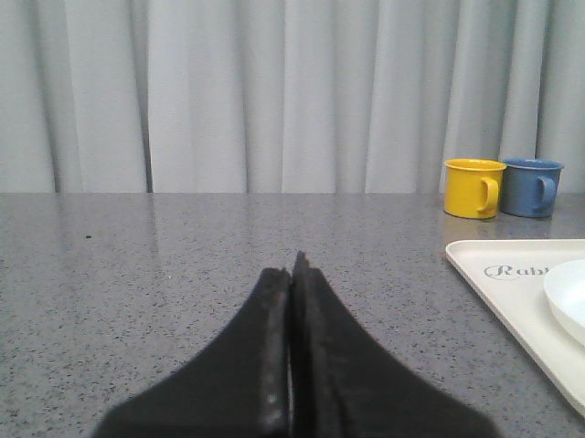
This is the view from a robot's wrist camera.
What is the depth separation between the surface at <472, 262> and the surface at <497, 68>, the farther of the two, in cm? 24.8
The surface at <533, 133> and the surface at <144, 346>: which one is nearer to the camera? surface at <144, 346>
Is the surface at <235, 129> more in the foreground than the surface at <293, 313>? True or false? false
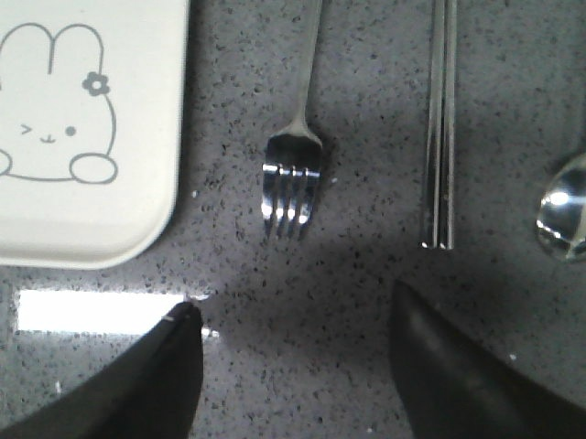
The surface at <438, 77> and the surface at <512, 382>: which one is nearer to the camera? surface at <512, 382>
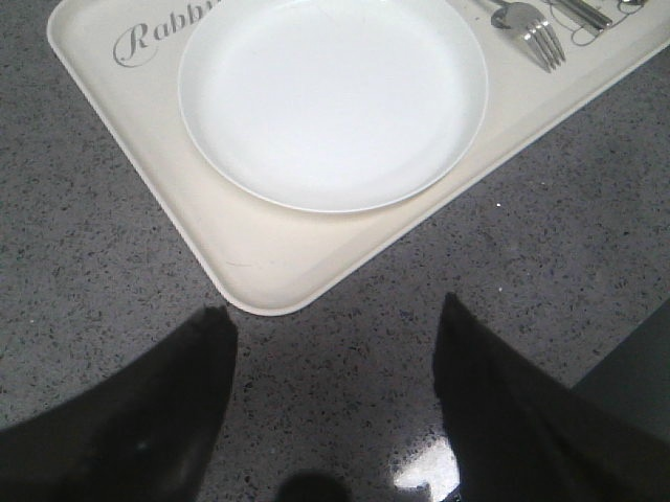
The surface at <407, 84> and the surface at <289, 419>: which one is nearer to the camera? surface at <289, 419>
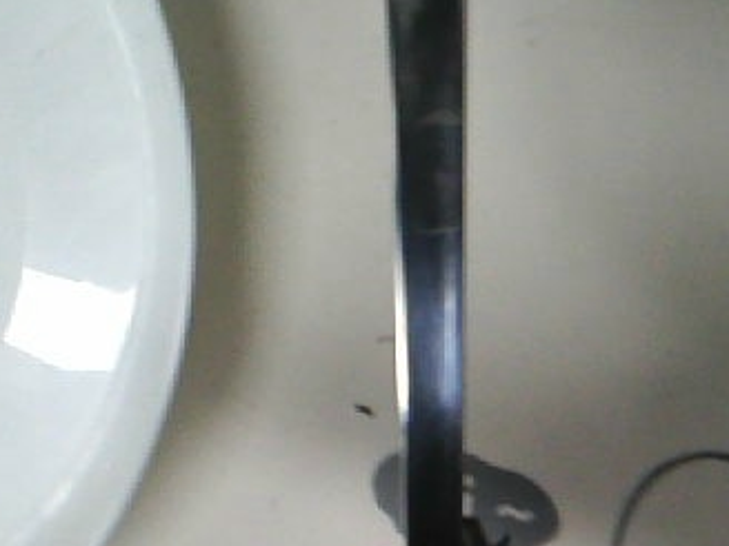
The surface at <432, 158> and the surface at <710, 493>: which one is nearer to the camera? surface at <432, 158>
